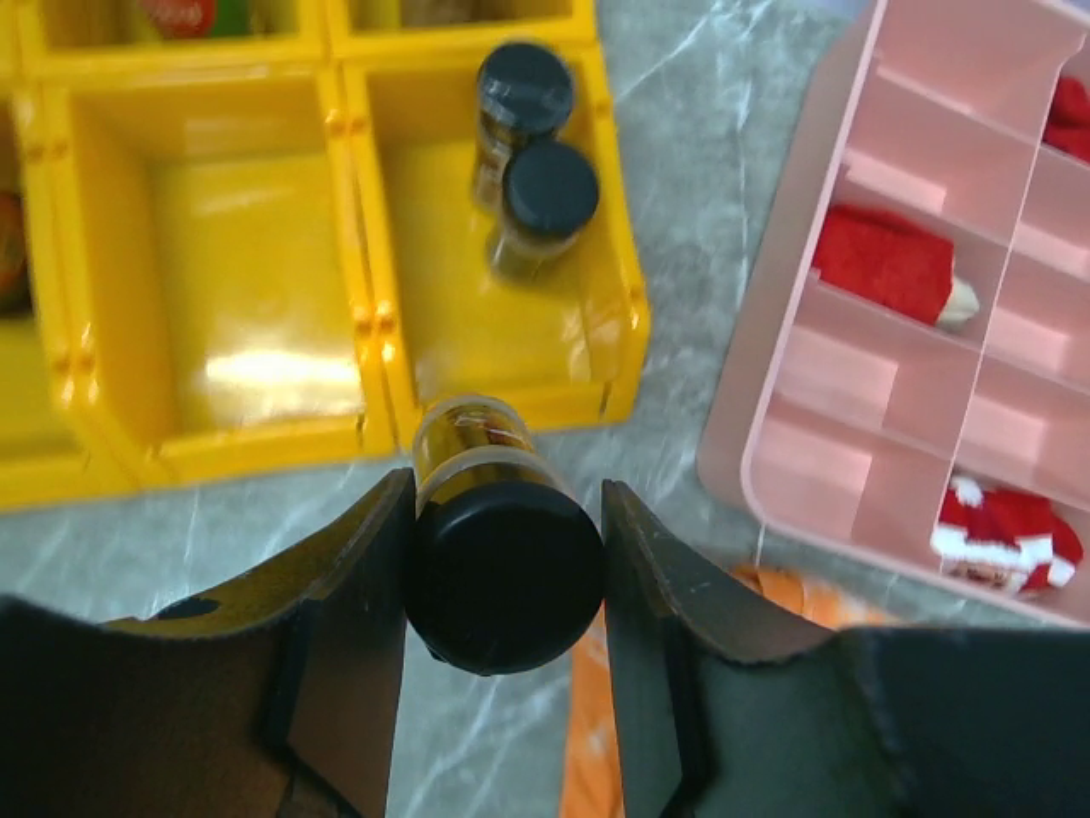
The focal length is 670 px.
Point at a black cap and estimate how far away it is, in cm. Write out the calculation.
Position in the image: (504, 570)
Endpoints: (504, 481), (504, 672)
Apparent span = 672 − 481 = 191 px
True span ≈ 3.7 cm
Distance from the camera = focal length × true span ÷ apparent span = 670 × 3.7 ÷ 191 = 13.0 cm
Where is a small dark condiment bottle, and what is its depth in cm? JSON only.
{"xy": [523, 84], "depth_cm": 27.0}
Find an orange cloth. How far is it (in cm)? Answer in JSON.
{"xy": [591, 759], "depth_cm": 35.9}
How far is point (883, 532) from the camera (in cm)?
37.0
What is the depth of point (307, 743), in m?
0.075
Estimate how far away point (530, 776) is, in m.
0.367
